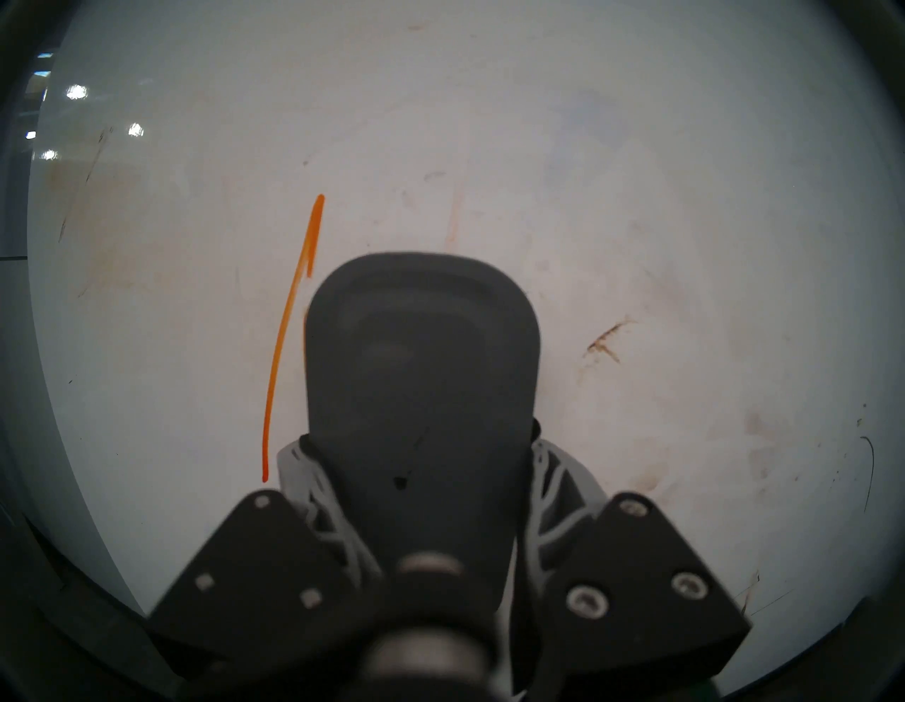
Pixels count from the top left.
width of the dark grey eraser?
=> Approx. 2.5 inches.
how far away is the dark grey eraser from the camera in this shot
=> Approx. 3.4 inches.
